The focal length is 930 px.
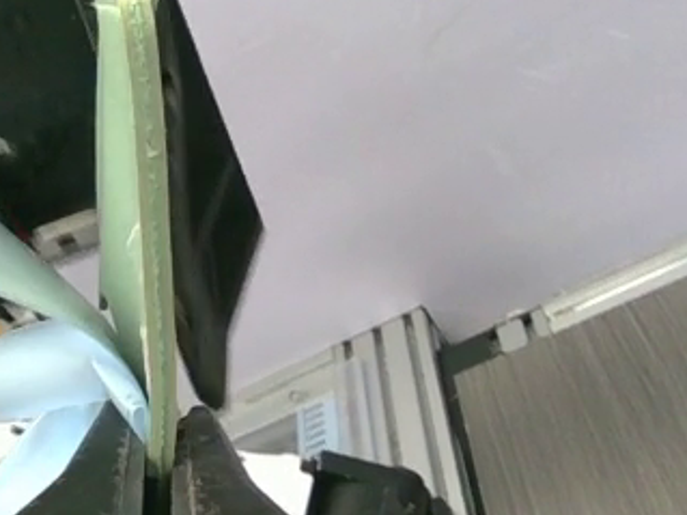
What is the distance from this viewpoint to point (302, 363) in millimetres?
875

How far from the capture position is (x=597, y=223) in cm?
80.5

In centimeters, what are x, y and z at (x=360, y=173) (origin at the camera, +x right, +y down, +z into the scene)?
(1.0, -6.6, 76.2)

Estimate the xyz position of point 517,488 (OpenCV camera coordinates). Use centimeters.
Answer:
(11.5, 15.7, 65.2)

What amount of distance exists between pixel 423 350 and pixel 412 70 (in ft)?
0.768

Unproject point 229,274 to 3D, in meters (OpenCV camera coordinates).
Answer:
(-0.030, 0.005, 0.239)

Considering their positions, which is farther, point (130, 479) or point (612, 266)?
point (612, 266)

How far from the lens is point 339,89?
0.716 metres

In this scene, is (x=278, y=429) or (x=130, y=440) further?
(x=278, y=429)

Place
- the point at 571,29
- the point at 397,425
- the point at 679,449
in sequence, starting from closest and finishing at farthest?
the point at 679,449 < the point at 571,29 < the point at 397,425

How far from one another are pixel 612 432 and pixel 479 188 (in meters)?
0.225

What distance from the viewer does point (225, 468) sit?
0.355ft

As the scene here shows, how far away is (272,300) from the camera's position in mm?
833

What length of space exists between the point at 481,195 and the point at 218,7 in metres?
0.260

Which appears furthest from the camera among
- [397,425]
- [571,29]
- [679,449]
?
[397,425]

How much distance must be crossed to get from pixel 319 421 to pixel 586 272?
0.258 m

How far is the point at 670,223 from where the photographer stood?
810 millimetres

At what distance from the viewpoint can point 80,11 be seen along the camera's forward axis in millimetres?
229

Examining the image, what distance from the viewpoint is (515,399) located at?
28.02 inches

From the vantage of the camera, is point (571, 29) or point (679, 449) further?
point (571, 29)

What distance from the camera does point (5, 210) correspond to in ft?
0.857

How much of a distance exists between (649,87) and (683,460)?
280 millimetres

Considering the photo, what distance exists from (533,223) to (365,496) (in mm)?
350
